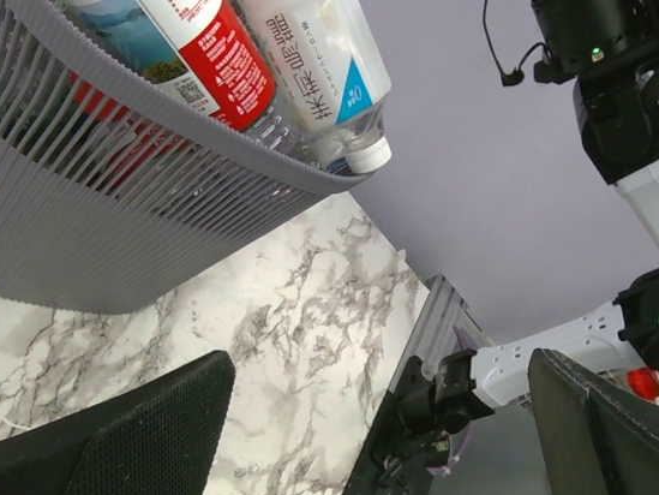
The bottle near (312, 33) sits 8 inches from the gripper's fingertips.
With the gripper as reference, the blue label sits to the left.
The blue label has a depth from the camera of 12 inches.
